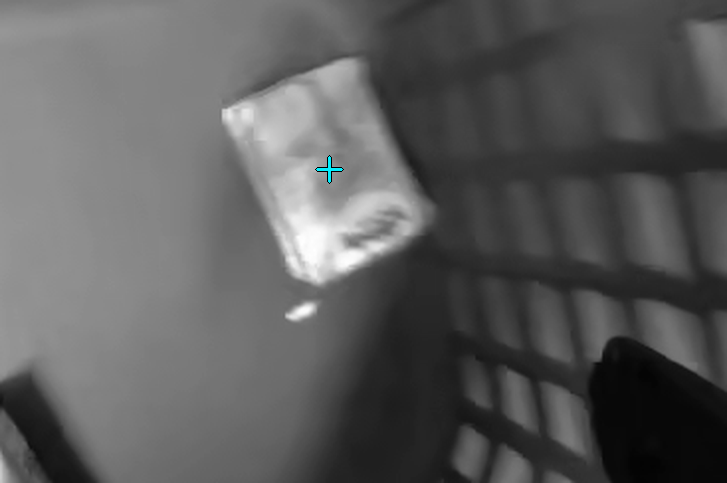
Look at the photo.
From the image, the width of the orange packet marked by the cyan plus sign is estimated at 5.7 cm.
